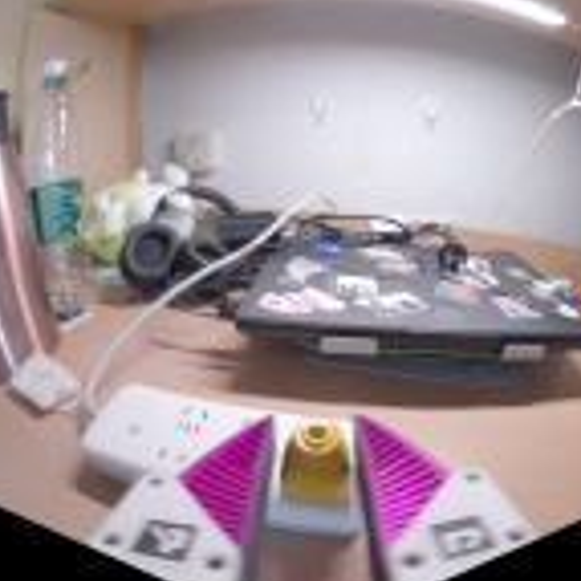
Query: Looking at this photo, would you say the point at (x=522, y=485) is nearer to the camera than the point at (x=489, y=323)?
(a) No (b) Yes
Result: b
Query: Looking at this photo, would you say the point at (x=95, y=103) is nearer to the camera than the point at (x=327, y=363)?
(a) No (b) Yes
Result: a
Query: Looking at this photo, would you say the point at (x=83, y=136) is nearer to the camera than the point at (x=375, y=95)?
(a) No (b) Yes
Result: b
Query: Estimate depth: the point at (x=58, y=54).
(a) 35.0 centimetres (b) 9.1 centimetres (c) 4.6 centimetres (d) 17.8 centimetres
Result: a
